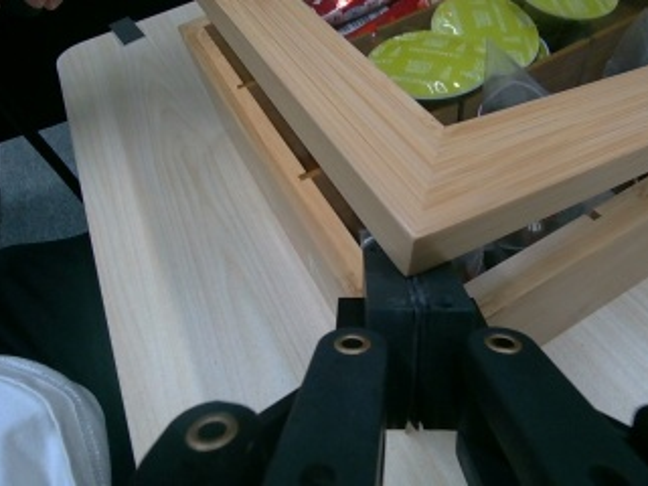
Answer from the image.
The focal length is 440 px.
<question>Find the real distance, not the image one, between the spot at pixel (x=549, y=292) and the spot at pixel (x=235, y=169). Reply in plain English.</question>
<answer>About 21.1 cm apart.</answer>
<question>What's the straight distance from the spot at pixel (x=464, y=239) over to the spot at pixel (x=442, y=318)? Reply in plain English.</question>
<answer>My estimate is 1.9 cm.</answer>
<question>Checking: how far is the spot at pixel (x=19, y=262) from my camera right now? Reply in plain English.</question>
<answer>Estimated at 36.1 cm.</answer>
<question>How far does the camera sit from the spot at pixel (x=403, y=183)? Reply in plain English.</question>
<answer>The spot at pixel (x=403, y=183) sits about 8.8 cm away.</answer>
